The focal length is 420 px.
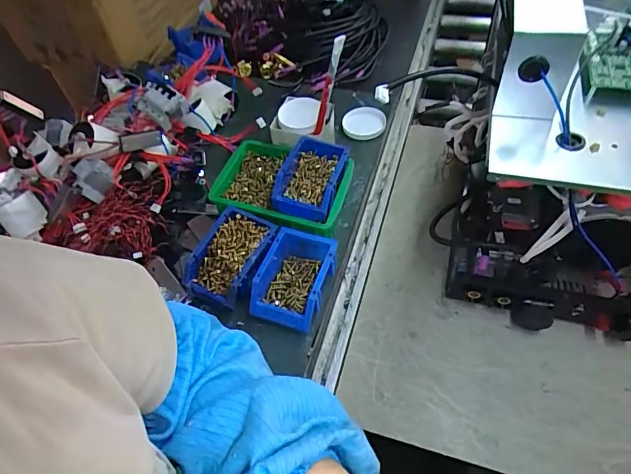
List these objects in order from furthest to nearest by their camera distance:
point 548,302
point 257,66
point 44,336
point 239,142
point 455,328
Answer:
1. point 257,66
2. point 239,142
3. point 455,328
4. point 548,302
5. point 44,336

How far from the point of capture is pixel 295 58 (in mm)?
1218

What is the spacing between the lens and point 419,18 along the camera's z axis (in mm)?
1441

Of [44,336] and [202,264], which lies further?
[202,264]

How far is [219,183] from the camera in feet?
2.900

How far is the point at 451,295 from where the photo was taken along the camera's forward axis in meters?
0.720

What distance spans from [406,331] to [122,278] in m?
0.525

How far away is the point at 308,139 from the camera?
84.4cm

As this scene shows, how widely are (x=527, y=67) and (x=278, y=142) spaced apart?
49.9 centimetres

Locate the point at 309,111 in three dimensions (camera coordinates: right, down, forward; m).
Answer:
(-0.014, -0.269, 0.910)

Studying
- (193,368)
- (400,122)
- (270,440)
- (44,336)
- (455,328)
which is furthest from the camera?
(400,122)

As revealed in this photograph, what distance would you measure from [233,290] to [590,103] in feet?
1.870

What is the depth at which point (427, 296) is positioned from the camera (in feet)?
2.467

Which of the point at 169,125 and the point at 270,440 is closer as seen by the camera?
the point at 270,440

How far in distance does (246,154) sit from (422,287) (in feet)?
1.479

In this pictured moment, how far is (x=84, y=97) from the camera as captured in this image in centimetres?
135.6

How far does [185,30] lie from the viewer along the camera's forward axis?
107.5cm

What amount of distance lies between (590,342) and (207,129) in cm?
84.1

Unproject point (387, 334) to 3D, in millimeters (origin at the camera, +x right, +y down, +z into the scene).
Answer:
(122, 165, 716)

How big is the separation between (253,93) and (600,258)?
819 mm

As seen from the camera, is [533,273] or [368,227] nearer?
[533,273]

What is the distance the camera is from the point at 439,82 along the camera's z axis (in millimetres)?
1236

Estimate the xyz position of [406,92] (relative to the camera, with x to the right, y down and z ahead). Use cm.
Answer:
(24.7, -39.2, 115.2)
